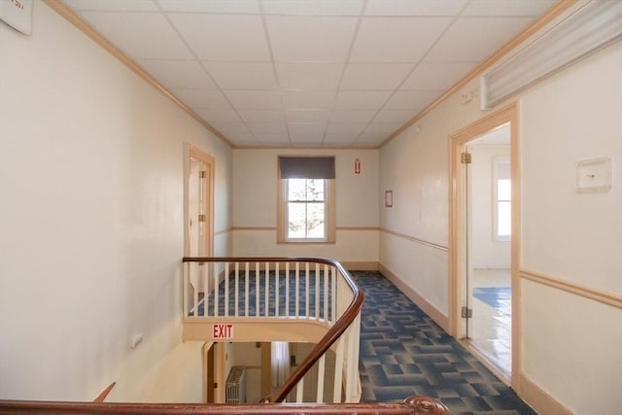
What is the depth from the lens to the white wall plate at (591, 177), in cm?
174.5
